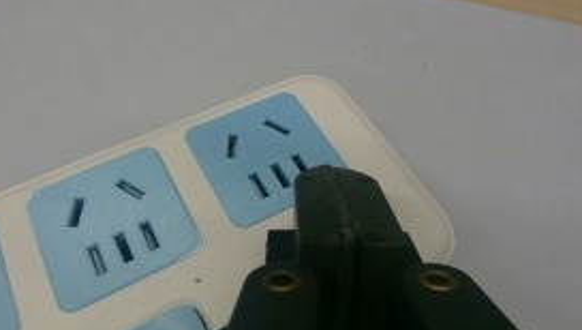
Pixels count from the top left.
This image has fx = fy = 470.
Prompt: Do you see a power strip anywhere? Return a boolean.
Response: true

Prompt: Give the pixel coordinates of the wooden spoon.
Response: I don't see the wooden spoon anywhere in the frame.

Prompt: Work out how far point [80, 37] is from the camera's viewpoint. Tell me briefly.
Response: Depth: 19.2 centimeters.

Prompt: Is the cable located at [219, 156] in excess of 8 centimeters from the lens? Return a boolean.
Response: I can't see the cable here.

